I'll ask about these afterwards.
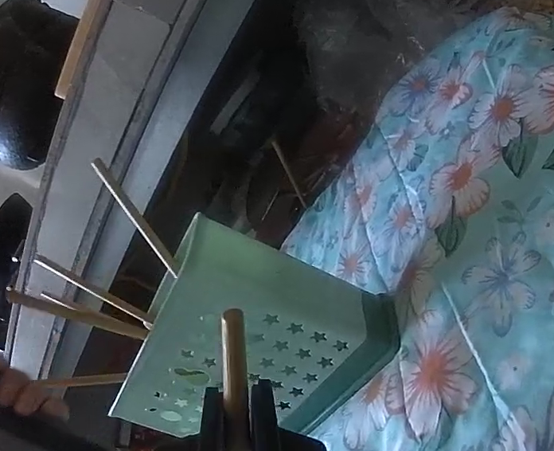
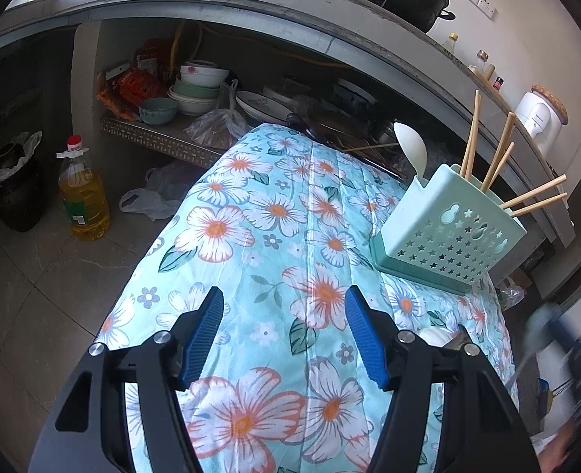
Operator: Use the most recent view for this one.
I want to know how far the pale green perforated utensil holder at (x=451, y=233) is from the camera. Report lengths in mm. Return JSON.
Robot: {"result_mm": 223}
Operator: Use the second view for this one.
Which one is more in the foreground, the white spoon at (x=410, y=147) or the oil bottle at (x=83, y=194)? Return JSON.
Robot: {"result": "white spoon"}
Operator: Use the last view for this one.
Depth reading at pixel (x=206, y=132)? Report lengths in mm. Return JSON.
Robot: {"result_mm": 527}
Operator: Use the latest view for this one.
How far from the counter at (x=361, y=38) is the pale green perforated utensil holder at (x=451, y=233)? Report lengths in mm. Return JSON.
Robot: {"result_mm": 305}
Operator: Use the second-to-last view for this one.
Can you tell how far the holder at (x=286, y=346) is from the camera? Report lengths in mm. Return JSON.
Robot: {"result_mm": 301}
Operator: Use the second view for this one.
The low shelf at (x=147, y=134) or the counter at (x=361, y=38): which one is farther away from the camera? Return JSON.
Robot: {"result": "low shelf"}
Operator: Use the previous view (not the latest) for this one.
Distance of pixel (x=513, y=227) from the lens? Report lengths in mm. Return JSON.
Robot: {"result_mm": 247}
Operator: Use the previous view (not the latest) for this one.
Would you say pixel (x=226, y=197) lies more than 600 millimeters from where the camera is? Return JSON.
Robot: {"result": true}
